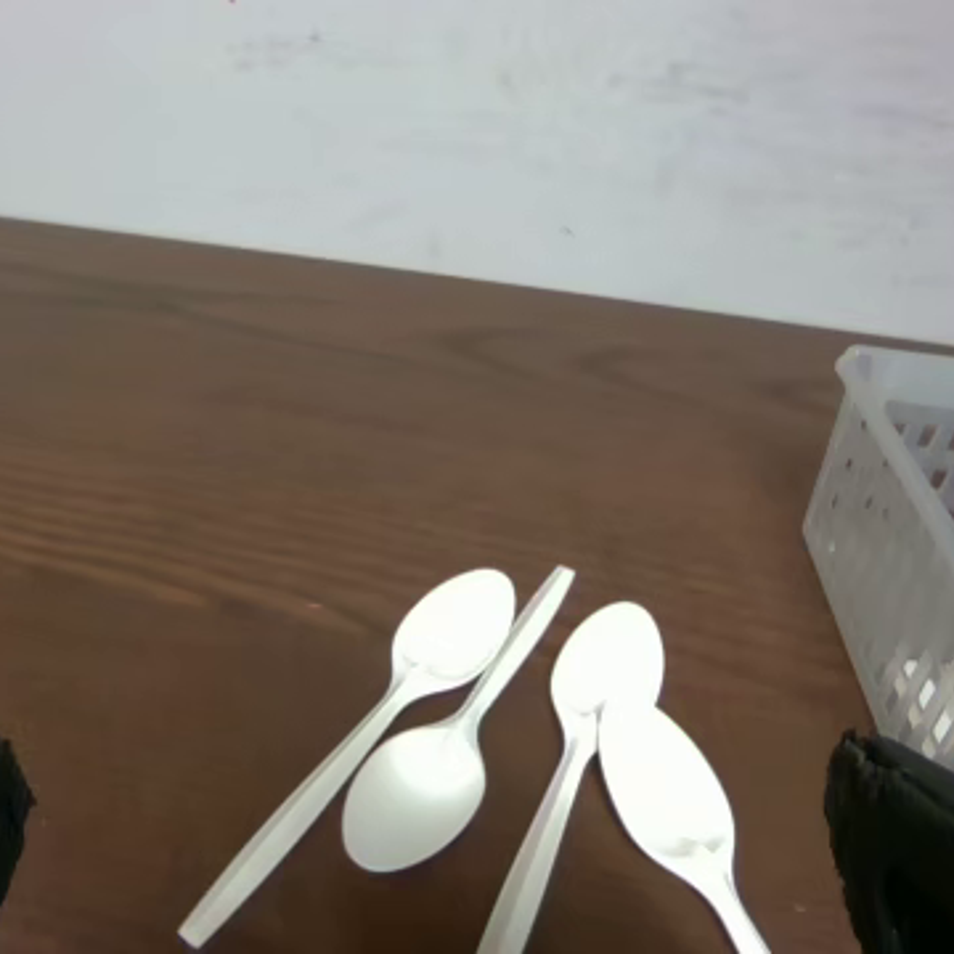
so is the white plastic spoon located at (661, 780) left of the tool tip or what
no
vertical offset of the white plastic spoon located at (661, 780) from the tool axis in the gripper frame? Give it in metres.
The gripper's vertical error to the white plastic spoon located at (661, 780), expressed in its own frame, is 0.137 metres down.
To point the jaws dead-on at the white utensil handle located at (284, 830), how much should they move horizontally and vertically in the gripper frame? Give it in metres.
To line the gripper up with the white utensil handle located at (284, 830) in its own frame, it should move 0.039 metres left and 0.139 metres down.
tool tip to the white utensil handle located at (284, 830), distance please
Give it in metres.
0.185 metres, roughly.
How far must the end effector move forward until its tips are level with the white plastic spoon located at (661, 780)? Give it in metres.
The white plastic spoon located at (661, 780) is 0.135 metres ahead.
